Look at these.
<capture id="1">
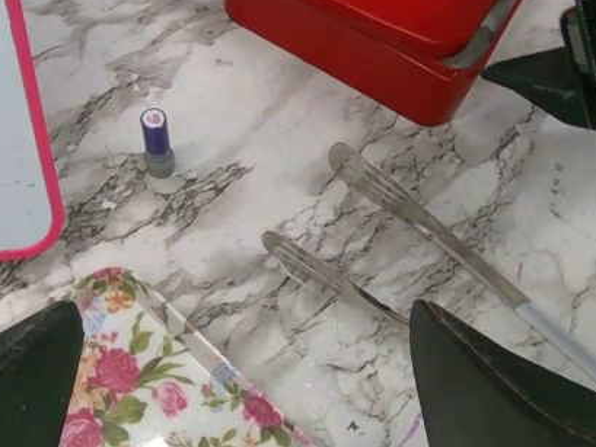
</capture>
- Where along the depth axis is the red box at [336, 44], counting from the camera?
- 414 mm.
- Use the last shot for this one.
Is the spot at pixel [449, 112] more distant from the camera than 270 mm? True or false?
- True.
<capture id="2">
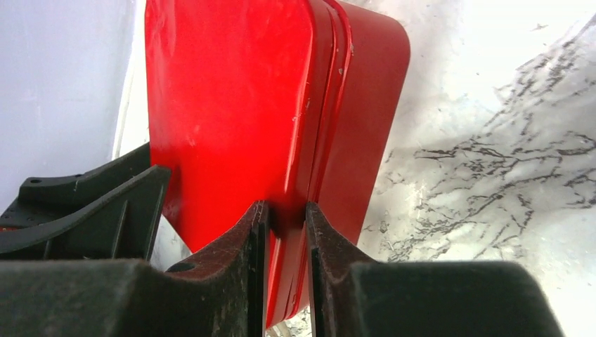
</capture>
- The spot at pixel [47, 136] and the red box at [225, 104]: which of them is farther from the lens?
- The spot at pixel [47, 136].
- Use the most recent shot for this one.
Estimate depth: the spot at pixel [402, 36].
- 152 mm.
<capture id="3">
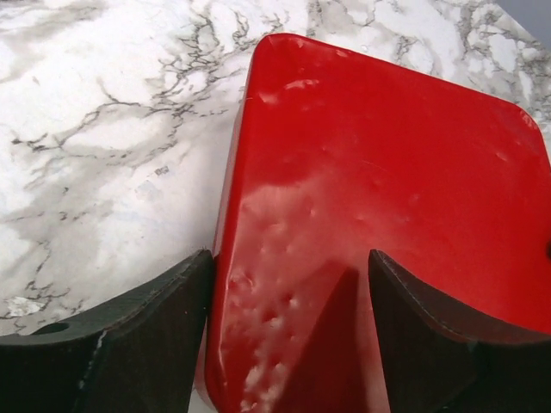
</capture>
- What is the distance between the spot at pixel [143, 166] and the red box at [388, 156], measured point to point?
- 133 mm.
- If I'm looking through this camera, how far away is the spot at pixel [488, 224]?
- 175 mm.
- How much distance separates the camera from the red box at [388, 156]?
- 174 mm.
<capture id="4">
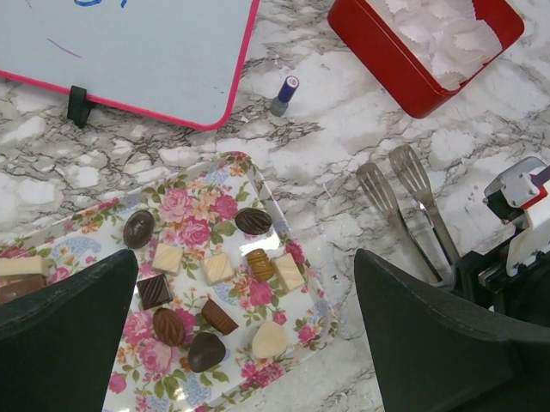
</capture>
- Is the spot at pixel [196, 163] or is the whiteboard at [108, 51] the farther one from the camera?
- The spot at pixel [196, 163].
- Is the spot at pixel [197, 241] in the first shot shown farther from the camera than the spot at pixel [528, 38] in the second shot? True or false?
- True.
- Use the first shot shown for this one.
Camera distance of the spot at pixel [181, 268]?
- 374 mm.
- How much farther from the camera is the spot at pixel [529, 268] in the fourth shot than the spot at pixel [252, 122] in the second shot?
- 160 mm.
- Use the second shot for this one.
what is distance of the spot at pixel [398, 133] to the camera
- 171 mm.
